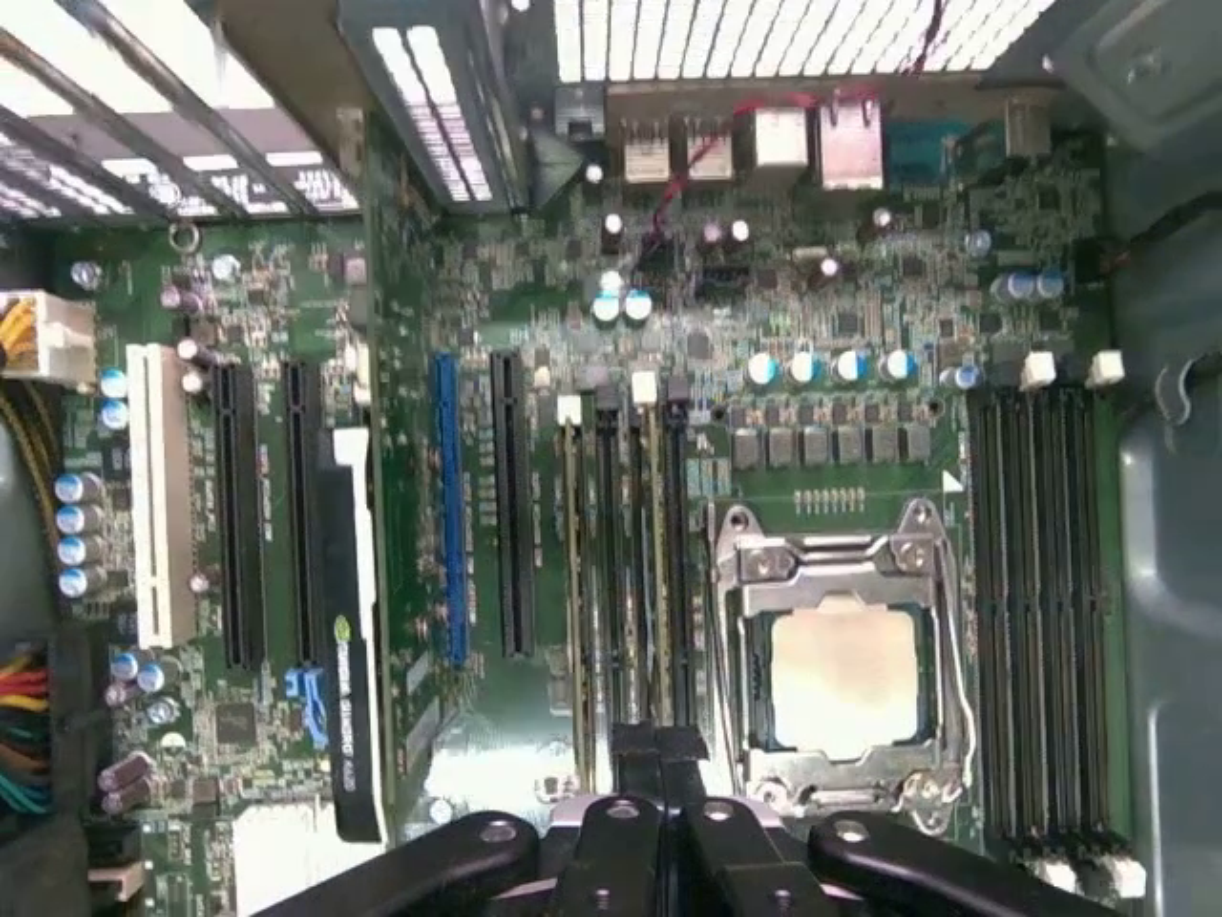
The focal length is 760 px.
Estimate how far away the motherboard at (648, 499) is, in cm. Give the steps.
Real size ≈ 31.4 cm
Endpoints: (64, 532), (1113, 474)
Apparent size = √((1113 - 64)² + (532 - 474)²) = 1051 px
Depth = focal length · real size / apparent size = 760 · 31.4 / 1051 = 22.7 cm
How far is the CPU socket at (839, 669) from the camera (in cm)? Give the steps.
Real size ≈ 7.4 cm
Endpoints: (718, 674), (964, 664)
Apparent size = √((964 - 718)² + (674 - 664)²) = 246 px
Depth = focal length · real size / apparent size = 760 · 7.4 / 246 = 22.9 cm
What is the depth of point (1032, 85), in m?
0.201
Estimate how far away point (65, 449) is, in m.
0.224
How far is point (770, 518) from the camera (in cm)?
22.9
